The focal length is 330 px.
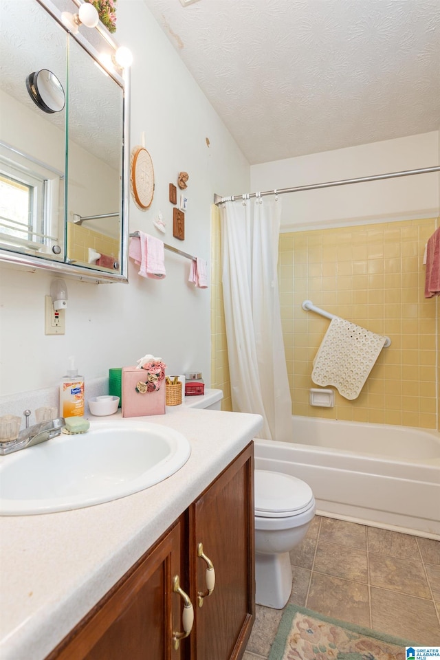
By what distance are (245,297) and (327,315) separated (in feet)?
3.03

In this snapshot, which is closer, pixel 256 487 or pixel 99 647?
pixel 99 647

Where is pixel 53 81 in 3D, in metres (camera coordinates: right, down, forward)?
(-0.49, -0.73, 0.97)

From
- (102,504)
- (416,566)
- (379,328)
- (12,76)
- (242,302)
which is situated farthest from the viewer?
(379,328)

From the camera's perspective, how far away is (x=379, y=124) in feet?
7.63

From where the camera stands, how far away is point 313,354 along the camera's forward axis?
280 centimetres

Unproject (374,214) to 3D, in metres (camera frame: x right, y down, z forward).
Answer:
(1.22, -0.91, 2.60)

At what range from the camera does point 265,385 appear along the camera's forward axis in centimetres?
220

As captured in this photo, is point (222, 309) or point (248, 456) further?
point (222, 309)

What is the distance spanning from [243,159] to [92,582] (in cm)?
295

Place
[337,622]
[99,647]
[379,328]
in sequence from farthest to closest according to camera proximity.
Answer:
[379,328]
[337,622]
[99,647]

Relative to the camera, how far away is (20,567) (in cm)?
40

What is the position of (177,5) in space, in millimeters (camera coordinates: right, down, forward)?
(-194, -1484, 1503)

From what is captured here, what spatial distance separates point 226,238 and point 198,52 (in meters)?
0.99

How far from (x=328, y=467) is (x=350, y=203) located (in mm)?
2029

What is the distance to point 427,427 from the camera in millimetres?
2457

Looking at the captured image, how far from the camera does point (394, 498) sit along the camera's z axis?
175 cm

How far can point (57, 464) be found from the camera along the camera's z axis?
2.60ft

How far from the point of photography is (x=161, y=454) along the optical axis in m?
0.84

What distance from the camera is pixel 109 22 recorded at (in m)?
1.16

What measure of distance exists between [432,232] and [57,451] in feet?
9.22

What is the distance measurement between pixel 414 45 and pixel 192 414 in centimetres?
213

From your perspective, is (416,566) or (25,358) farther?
(416,566)
